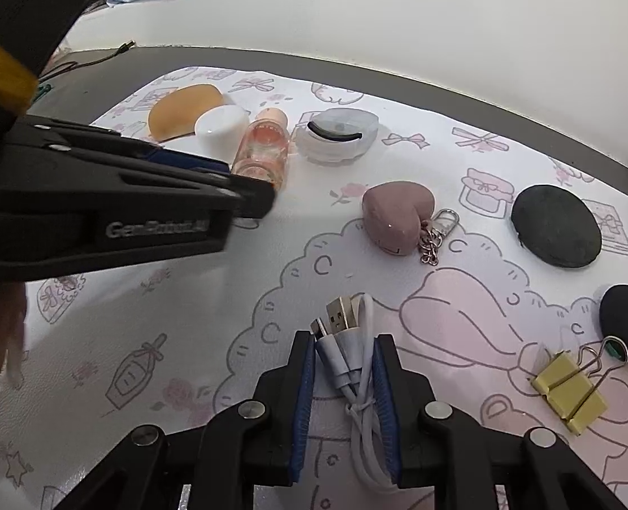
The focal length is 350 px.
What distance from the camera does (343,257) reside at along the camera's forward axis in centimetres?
15.6

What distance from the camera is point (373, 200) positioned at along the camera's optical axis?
0.155 meters

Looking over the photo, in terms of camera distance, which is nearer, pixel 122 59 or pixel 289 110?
pixel 289 110

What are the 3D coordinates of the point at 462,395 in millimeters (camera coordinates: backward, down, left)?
(-114, 52, -54)

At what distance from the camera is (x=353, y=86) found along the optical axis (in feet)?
0.842

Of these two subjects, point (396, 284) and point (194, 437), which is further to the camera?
point (396, 284)

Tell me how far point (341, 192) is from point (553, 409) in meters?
0.145

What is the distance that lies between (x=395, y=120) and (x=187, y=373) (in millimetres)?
198

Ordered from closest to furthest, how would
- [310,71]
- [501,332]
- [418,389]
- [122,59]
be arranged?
1. [418,389]
2. [501,332]
3. [310,71]
4. [122,59]

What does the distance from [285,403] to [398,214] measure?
97 mm

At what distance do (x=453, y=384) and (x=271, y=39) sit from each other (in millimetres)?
352

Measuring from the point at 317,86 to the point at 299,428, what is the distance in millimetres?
258

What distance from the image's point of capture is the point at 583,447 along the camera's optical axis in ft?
0.296

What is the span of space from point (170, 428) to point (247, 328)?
5.3cm

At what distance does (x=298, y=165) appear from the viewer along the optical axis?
199mm

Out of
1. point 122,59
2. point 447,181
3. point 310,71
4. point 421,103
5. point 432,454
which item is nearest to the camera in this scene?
point 432,454

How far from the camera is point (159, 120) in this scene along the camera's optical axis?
0.230 metres

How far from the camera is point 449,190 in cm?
17.8

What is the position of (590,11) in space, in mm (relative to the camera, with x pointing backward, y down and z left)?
(-131, -165, -179)

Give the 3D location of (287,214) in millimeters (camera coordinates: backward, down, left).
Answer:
(-175, -20, 13)

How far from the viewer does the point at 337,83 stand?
26.2cm

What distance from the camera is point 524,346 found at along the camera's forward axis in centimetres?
12.1
